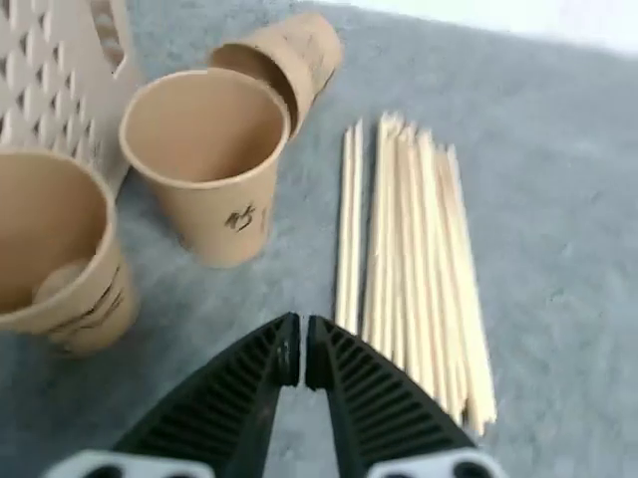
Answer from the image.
Which one is less deep in the scene, the spot at pixel (455, 306) or the spot at pixel (401, 424)?
a. the spot at pixel (401, 424) b. the spot at pixel (455, 306)
Answer: a
The spot at pixel (144, 55) is how far from the camera?
a. 20 centimetres b. 11 centimetres c. 35 centimetres d. 6 centimetres
Answer: c
I'm trying to figure out if the spot at pixel (326, 157) or the spot at pixel (473, 462) is closer to the camera. Which?
a. the spot at pixel (473, 462) b. the spot at pixel (326, 157)
Answer: a
Say which is nearer to the lens: the spot at pixel (125, 339) or the spot at pixel (539, 30).
a. the spot at pixel (125, 339) b. the spot at pixel (539, 30)
Answer: a
Can you estimate how far the spot at pixel (539, 30) is from the spot at pixel (401, 424)?
a. 6 centimetres b. 12 centimetres c. 24 centimetres d. 46 centimetres
Answer: d
